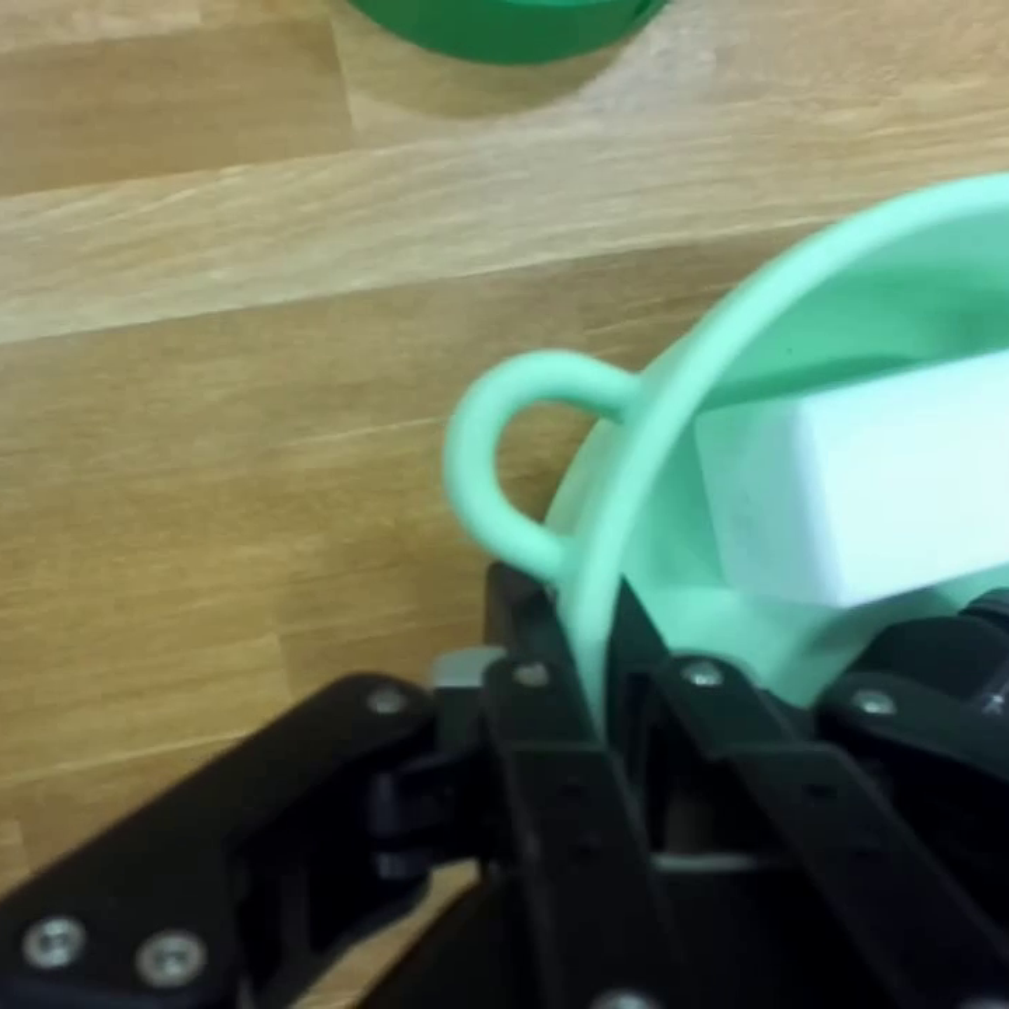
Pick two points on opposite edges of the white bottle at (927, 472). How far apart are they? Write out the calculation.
True size: about 3.6 cm
Opposite edges: (906, 371), (949, 579)
Apparent size = sqrt((949 - 906)^2 + (579 - 371)^2) = 212 px
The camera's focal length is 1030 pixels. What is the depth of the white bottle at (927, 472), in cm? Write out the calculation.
Distance from the camera = focal length * true size / apparent size = 1030 * 3.6 / 212 = 17.5 cm
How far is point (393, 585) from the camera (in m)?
0.203
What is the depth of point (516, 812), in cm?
9.4
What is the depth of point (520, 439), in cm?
20.7
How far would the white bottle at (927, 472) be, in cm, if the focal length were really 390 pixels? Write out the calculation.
Distance from the camera = focal length * true size / apparent size = 390 * 3.6 / 212 = 6.6 cm
